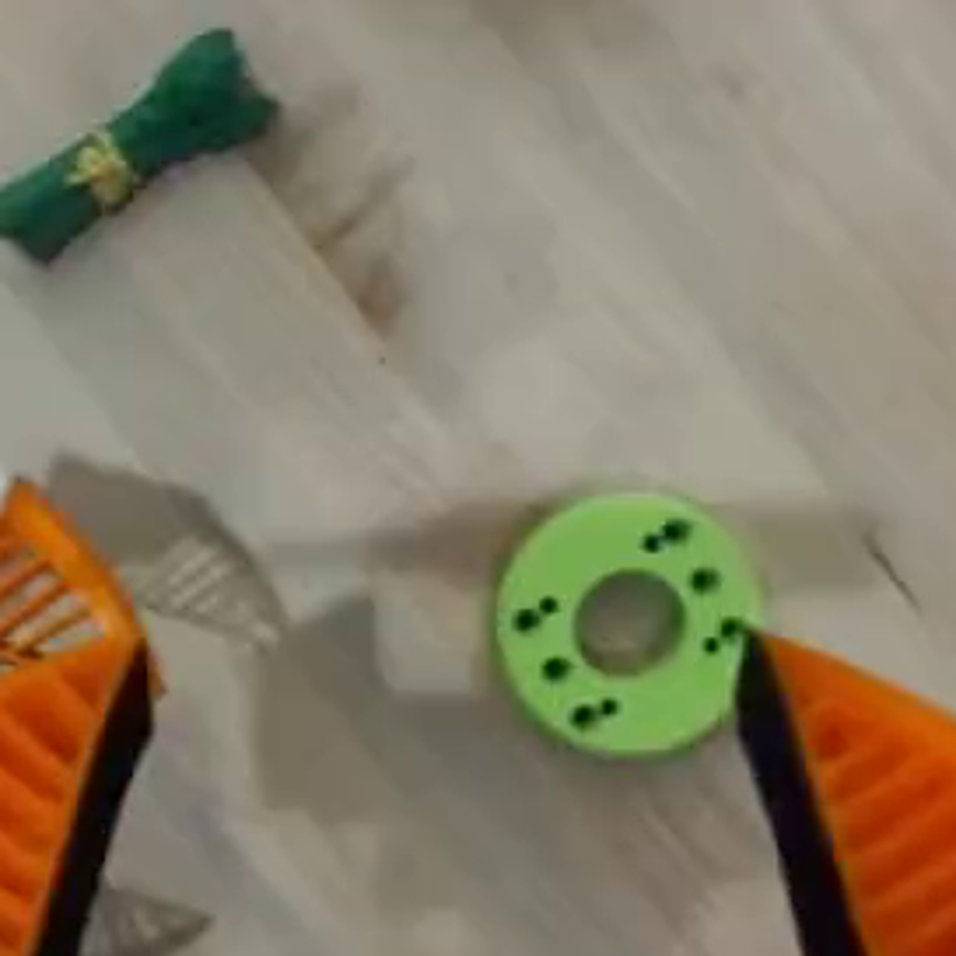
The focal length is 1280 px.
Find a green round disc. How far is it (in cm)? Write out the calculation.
Position in the image: (635, 537)
Edge pixels: (585, 746), (660, 494)
Size in the image = √((660 - 585)² + (746 - 494)²) = 263 px
Real size ≈ 8.8 cm
Depth = focal length × real size / size in the image = 1280 × 8.8 / 263 = 42.8 cm
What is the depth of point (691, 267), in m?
0.439
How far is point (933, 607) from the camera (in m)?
0.445
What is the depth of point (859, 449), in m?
0.442
